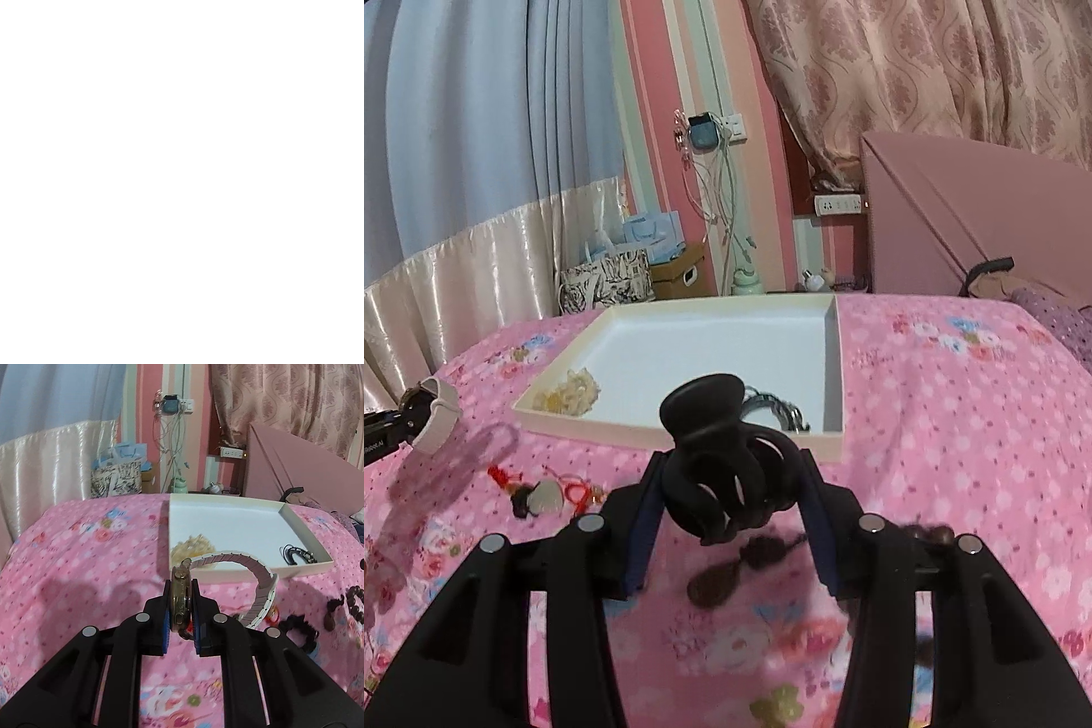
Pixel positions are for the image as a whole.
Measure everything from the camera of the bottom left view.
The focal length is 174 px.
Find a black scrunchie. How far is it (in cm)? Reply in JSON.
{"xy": [300, 627], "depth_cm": 17.3}
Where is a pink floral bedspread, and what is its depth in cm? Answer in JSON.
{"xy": [83, 565], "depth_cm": 24.6}
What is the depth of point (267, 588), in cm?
11.0
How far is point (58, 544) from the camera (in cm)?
27.4
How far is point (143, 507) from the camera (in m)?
0.40
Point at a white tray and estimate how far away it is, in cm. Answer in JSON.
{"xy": [237, 529], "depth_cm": 35.7}
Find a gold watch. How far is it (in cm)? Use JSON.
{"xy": [179, 602], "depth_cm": 8.8}
